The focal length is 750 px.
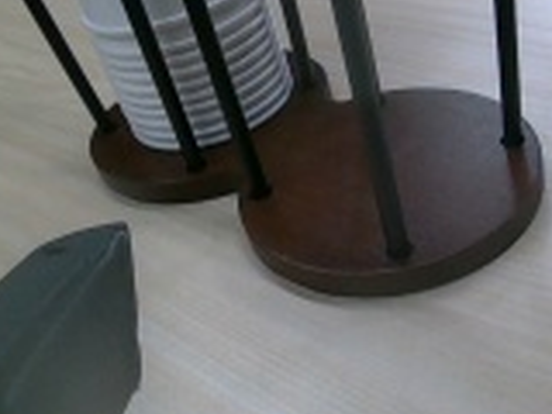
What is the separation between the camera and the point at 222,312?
0.24 meters

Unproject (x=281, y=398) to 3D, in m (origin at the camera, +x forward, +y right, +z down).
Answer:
(0.208, 0.002, 0.053)

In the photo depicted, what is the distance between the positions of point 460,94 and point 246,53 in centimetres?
8.4

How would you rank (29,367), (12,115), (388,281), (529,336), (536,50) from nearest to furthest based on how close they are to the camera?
1. (29,367)
2. (529,336)
3. (388,281)
4. (536,50)
5. (12,115)

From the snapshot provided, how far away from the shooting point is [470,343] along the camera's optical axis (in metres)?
0.20

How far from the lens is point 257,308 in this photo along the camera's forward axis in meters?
0.24

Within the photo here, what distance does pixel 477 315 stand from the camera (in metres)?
0.21

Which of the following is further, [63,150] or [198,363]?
[63,150]

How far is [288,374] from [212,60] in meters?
0.10

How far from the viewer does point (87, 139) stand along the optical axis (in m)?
0.36

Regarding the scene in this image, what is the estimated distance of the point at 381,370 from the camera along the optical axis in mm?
206

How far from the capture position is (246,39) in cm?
29.1

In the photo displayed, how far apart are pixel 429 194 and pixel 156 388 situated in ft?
0.34

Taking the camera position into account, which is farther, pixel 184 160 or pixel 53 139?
pixel 53 139

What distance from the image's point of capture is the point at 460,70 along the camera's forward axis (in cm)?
32.5

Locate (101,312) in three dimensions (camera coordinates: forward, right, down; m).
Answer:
(0.090, -0.020, 0.012)

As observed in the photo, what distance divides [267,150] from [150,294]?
72 millimetres
